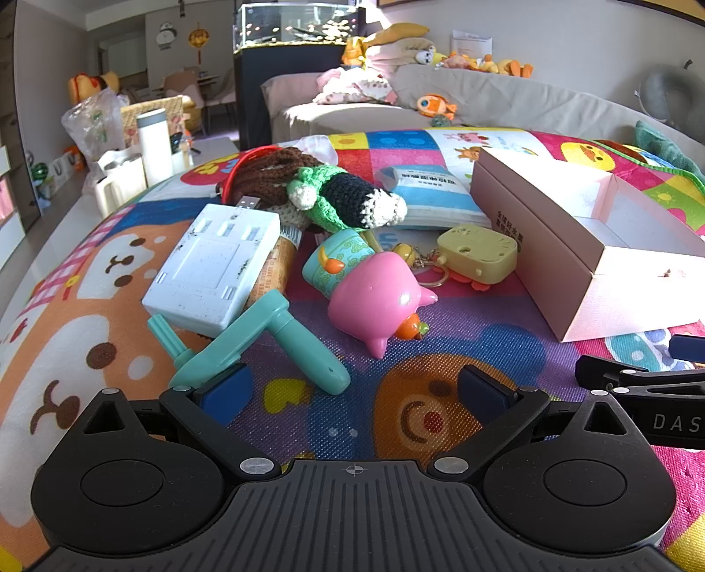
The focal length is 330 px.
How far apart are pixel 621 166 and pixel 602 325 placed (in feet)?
1.484

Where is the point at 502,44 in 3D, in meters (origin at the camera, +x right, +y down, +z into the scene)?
(0.731, -1.209, 1.152)

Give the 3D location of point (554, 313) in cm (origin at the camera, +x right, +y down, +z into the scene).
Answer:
(12.5, 1.4, 17.9)

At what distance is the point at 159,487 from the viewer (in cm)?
4.8

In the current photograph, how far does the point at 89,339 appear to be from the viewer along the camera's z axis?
0.159 meters

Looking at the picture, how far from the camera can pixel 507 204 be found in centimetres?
23.3

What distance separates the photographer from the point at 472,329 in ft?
0.602

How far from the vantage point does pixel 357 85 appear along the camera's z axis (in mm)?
1655

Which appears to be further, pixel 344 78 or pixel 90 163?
pixel 344 78

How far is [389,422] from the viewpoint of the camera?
0.137m

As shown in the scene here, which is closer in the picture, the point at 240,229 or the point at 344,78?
the point at 240,229

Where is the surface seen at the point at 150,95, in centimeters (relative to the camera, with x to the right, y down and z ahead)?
(-278.0, -266.4, 327.0)

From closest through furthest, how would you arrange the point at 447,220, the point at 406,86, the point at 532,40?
the point at 447,220 < the point at 532,40 < the point at 406,86

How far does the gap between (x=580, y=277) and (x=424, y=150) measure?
322 millimetres

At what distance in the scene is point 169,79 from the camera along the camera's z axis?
2.625 meters

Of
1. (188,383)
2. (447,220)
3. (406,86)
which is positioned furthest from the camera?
(406,86)

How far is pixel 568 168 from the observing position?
284 millimetres

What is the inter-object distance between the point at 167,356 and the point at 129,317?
5.2cm

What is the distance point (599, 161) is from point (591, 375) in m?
0.491

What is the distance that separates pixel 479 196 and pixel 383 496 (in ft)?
0.949

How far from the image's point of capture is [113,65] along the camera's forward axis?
10.687 feet

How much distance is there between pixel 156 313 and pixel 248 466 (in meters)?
0.104

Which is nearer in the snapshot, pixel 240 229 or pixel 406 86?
pixel 240 229
